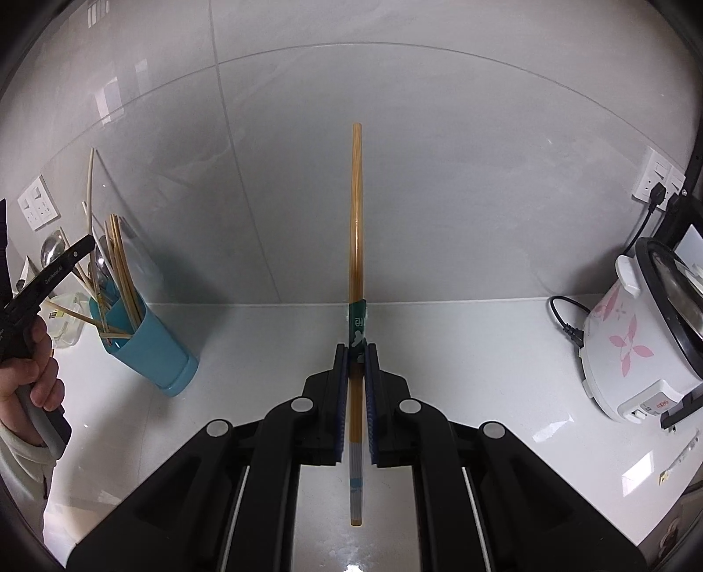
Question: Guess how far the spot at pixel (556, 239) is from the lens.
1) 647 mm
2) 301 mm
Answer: 2

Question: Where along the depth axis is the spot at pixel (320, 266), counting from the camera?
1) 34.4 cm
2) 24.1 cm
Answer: 1

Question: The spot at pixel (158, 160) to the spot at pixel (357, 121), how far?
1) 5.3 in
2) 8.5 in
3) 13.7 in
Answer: 2

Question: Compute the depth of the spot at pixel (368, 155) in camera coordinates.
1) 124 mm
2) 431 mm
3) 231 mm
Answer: 3

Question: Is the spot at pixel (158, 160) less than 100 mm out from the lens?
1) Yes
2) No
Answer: 2

